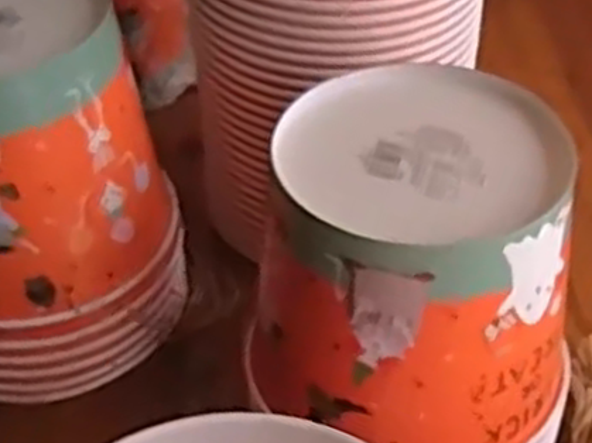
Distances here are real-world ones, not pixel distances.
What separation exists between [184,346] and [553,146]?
25.1 cm

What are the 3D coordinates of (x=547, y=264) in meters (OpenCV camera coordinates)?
(0.106, 0.018, 0.428)

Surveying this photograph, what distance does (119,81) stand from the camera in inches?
19.66

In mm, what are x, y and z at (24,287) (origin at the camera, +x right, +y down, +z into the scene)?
(-135, 33, 501)

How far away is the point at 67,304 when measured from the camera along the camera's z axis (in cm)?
51.4

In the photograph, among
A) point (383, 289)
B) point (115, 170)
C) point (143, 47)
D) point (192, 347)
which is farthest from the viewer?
point (143, 47)

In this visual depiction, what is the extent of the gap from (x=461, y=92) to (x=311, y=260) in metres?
0.113

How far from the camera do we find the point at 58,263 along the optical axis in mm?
501

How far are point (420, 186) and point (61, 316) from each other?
0.669ft

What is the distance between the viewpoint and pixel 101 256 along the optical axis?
0.516 m

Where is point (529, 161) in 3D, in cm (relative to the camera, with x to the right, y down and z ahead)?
(10.2, -2.6, 44.4)

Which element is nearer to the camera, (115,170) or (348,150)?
(348,150)

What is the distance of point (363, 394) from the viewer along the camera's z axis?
0.444 metres

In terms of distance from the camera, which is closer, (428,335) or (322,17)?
(428,335)

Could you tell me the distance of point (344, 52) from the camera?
1.821ft

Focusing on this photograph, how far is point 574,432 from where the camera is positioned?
516 millimetres

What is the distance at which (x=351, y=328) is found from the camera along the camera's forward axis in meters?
0.425

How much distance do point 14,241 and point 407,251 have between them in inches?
7.86

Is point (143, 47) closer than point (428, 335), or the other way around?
point (428, 335)

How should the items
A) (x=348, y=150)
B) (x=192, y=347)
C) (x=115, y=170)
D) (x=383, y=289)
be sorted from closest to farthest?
(x=383, y=289), (x=348, y=150), (x=115, y=170), (x=192, y=347)

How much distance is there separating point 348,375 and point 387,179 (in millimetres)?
87

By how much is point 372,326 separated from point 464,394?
0.191ft

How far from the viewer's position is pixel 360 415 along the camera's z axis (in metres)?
0.456
